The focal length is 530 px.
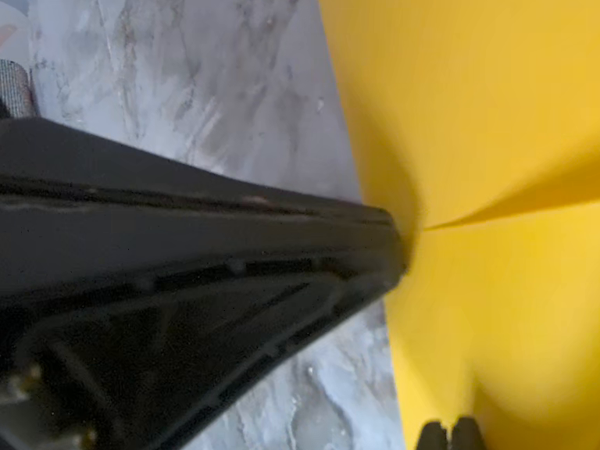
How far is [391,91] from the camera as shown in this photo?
0.11m

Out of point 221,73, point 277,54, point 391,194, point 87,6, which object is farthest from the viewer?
point 87,6

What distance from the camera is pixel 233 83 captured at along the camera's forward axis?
18.9 cm

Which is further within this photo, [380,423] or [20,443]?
[380,423]

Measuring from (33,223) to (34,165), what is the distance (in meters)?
0.01

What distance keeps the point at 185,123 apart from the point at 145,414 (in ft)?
0.43

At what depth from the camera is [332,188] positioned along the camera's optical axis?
0.14m

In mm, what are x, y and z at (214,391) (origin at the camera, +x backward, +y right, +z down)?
(-123, -15, 31)

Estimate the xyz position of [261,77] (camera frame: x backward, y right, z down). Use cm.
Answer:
(-17.0, -1.1, -4.4)

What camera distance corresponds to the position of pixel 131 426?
12.4 cm

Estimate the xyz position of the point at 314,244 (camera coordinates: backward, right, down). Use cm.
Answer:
(-10.7, 0.4, 0.3)

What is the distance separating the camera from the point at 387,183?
120 millimetres

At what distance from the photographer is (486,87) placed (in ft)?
0.28

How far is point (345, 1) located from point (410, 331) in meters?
0.07

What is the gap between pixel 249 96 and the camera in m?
0.18

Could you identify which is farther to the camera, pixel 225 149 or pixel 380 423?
pixel 225 149

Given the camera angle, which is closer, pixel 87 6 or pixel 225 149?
pixel 225 149

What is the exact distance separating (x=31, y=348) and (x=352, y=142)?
70 millimetres

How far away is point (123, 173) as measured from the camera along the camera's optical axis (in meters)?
0.11

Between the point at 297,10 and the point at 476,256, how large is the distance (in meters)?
0.09

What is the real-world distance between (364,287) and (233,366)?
30mm

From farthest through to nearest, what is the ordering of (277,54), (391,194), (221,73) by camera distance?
1. (221,73)
2. (277,54)
3. (391,194)

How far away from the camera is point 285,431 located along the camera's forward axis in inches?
7.32
